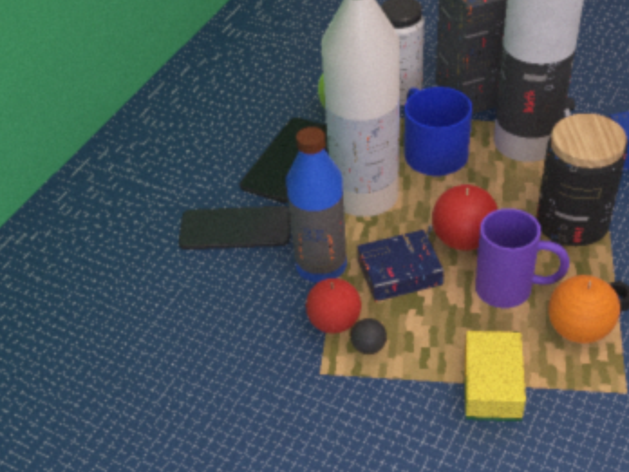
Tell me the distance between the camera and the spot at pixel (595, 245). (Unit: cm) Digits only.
116.9
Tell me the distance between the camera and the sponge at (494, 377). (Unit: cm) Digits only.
99.1
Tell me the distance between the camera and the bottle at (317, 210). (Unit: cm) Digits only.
106.9
